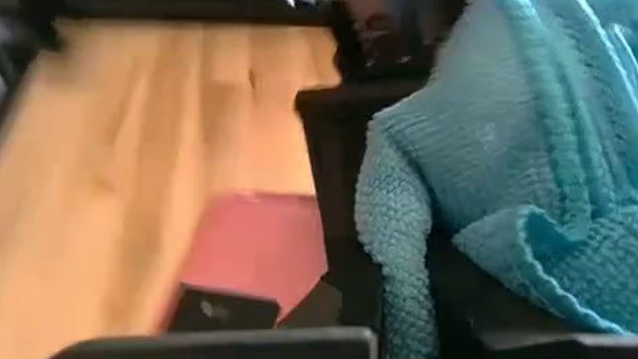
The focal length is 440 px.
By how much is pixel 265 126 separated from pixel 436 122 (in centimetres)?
31.6

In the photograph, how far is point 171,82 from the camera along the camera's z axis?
1.409 feet

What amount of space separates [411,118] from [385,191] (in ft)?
0.060

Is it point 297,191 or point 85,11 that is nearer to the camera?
point 297,191

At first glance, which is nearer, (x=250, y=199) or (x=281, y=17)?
(x=250, y=199)

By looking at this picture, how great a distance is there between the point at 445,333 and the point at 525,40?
2.35 inches

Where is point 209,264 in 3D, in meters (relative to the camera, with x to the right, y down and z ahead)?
(-0.074, 0.058, 0.312)

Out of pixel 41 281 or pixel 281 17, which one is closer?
pixel 41 281

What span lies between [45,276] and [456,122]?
12.02 inches

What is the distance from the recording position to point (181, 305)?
0.959 feet

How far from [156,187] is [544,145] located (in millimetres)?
317

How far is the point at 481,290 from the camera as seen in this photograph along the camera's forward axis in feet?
0.228

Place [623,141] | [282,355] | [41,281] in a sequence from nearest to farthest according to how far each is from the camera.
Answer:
[282,355] < [623,141] < [41,281]

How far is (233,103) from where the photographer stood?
413mm

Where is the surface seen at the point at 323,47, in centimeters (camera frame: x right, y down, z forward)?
(0.6, -14.3, 47.6)

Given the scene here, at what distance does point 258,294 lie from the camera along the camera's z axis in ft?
0.978

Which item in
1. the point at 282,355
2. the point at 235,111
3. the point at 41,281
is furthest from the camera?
the point at 235,111

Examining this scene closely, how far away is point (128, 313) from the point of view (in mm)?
289

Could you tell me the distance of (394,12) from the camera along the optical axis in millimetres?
110

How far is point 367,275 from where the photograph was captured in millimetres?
77

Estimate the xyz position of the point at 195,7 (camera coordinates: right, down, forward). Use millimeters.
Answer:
(-131, -184, 483)

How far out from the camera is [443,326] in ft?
0.219

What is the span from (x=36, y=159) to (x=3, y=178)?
25 millimetres
